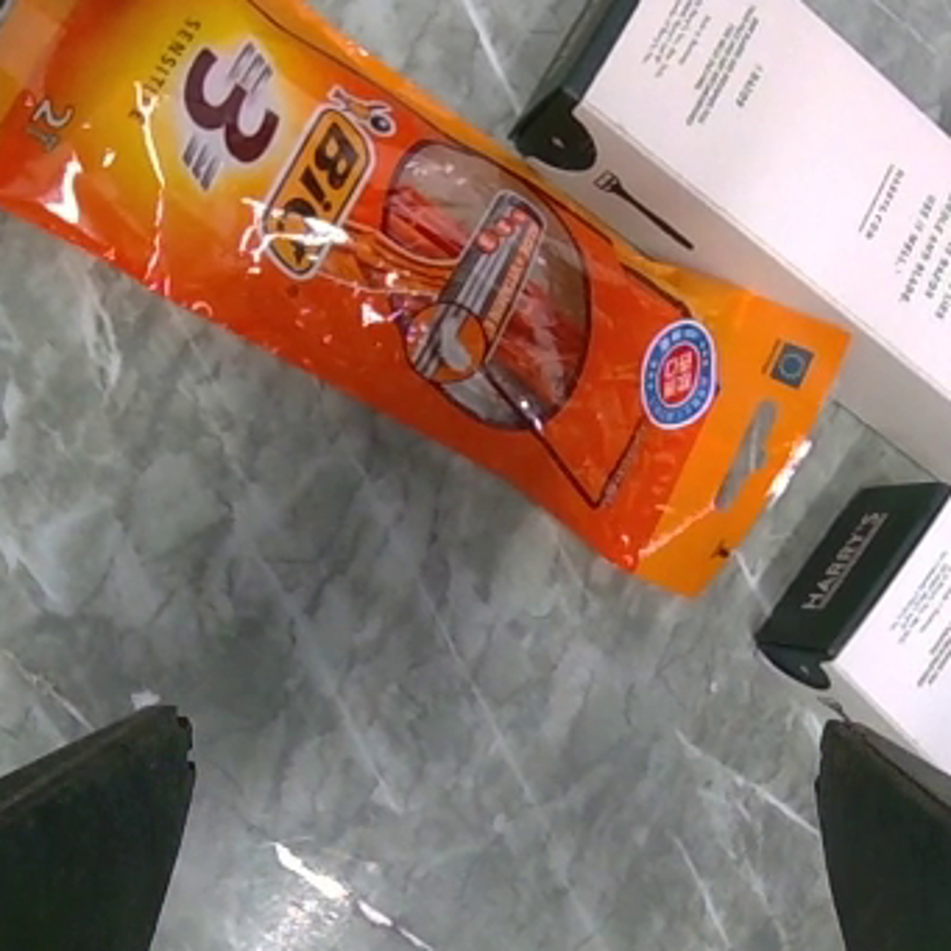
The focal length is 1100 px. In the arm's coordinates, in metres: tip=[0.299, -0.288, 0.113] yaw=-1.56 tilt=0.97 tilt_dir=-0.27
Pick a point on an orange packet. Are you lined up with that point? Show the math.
Orange packet: pixel (163, 107)
Spot straight below the gripper: (354, 703)
Gap right in the image ≈ -0.045 m
Gap up in the image ≈ 0.115 m
Image right, in the arm's axes = (cos(yaw), sin(yaw)) = (cos(-1.56), sin(-1.56)) = (0.011, -1.000)
Image up, in the arm's axes = (-sin(yaw), cos(yaw)) = (1.000, 0.011)
Move = gap right · image right + gap up · image up = -0.045 · (0.011, -1.000) + 0.115 · (1.000, 0.011) = (0.115, 0.046) m
New position = tip + move = (0.299, -0.288) + (0.115, 0.046) = (0.414, -0.242) m
Distance to move = √(0.115² + 0.046²) = 0.124 m
Lined up (within 0.02 m)? 0.124 ≥ 0.02, so no
